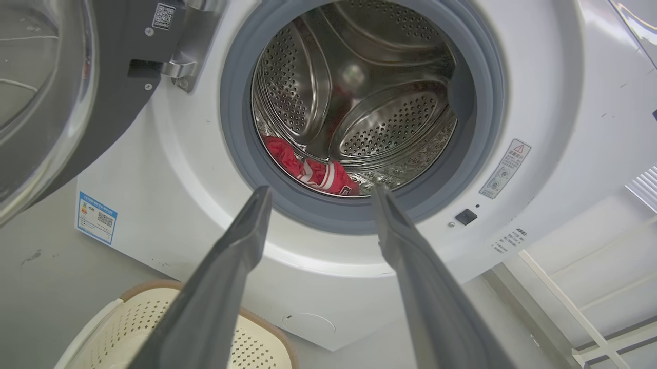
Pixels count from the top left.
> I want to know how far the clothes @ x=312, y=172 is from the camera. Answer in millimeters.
526 mm
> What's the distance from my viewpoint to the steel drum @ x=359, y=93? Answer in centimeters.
66.8 cm
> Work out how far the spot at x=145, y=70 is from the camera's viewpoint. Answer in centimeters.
24.6 cm
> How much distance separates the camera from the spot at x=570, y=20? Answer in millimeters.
223 mm
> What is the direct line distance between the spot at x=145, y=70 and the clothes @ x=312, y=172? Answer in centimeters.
33.2 cm
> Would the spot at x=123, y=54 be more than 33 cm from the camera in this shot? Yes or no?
No
